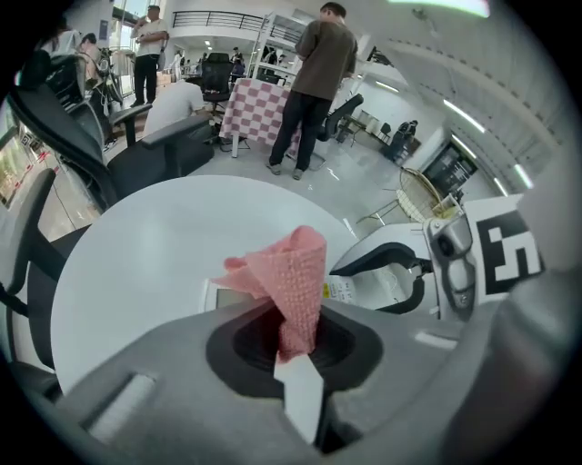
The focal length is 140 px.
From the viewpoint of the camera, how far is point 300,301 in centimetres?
6.5

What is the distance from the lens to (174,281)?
11.0 cm

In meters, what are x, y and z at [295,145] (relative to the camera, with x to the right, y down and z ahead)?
(0.043, -0.829, 1.232)

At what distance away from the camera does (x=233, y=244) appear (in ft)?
0.511

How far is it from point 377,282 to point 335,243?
9.4 centimetres

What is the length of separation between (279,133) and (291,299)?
1363 millimetres

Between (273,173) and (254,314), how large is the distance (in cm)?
143.4

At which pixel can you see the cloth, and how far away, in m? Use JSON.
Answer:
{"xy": [289, 272], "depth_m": 0.064}

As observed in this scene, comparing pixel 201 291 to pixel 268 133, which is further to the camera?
pixel 268 133

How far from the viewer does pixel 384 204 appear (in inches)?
68.86

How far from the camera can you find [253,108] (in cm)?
92.1

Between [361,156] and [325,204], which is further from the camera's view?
[361,156]

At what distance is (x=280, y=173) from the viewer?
135.7 centimetres

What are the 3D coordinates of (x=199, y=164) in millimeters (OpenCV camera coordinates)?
(-418, -299, 530)

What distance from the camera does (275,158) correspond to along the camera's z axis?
1.249 m

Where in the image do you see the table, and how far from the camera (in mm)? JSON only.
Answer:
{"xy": [254, 111], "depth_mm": 944}

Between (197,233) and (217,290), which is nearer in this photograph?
(217,290)

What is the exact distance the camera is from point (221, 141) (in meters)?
1.327

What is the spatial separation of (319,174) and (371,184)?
0.991 m
